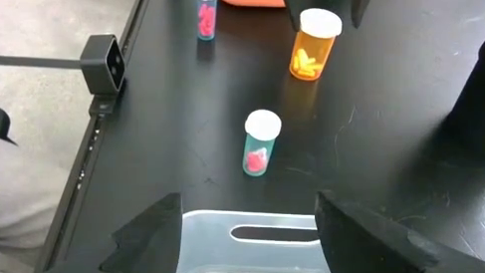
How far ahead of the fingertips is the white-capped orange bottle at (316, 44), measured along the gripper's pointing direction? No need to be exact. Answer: 26 centimetres.
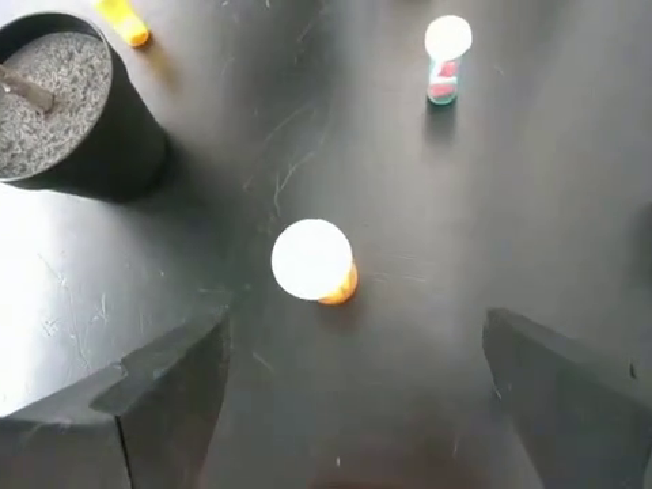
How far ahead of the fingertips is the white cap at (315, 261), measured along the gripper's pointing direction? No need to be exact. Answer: 14 centimetres.
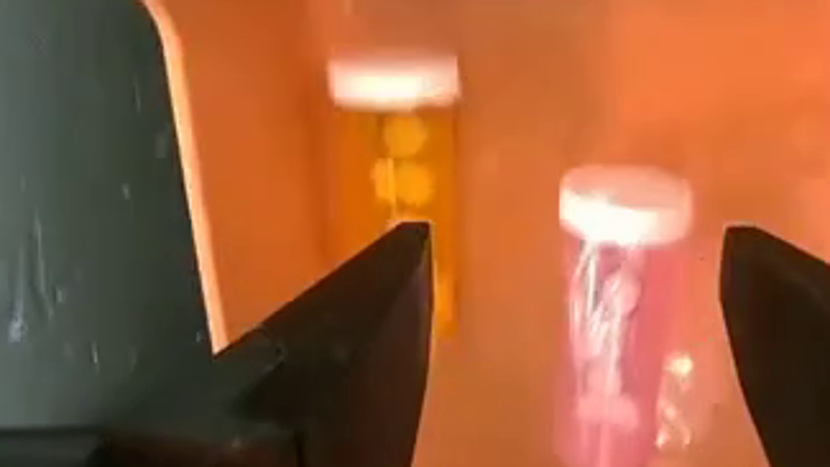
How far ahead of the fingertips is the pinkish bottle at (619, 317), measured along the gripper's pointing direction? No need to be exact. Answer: 6 centimetres.
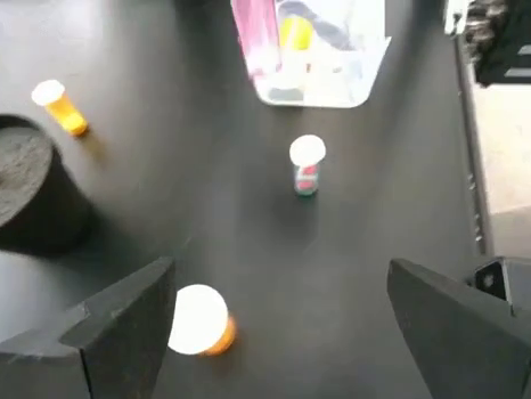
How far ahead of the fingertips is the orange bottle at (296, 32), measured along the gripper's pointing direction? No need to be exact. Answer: 34 centimetres.
